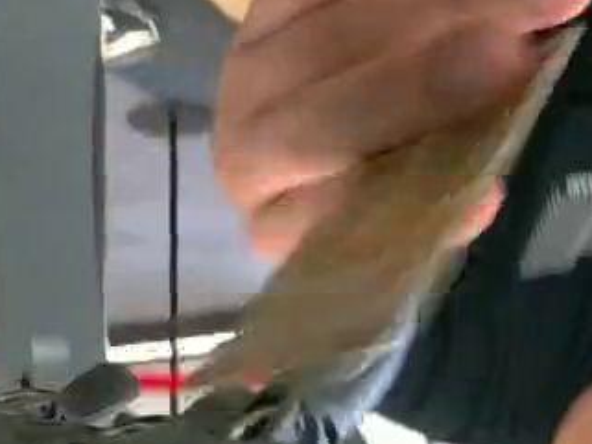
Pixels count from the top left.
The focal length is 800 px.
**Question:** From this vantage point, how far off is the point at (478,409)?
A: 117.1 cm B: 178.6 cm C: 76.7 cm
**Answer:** C: 76.7 cm

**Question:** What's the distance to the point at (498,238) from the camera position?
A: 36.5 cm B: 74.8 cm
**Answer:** B: 74.8 cm

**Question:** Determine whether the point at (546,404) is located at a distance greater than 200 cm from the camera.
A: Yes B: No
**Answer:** B: No

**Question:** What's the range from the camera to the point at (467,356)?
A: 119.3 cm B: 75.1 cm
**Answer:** B: 75.1 cm

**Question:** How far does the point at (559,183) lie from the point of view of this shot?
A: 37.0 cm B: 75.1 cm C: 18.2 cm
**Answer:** B: 75.1 cm

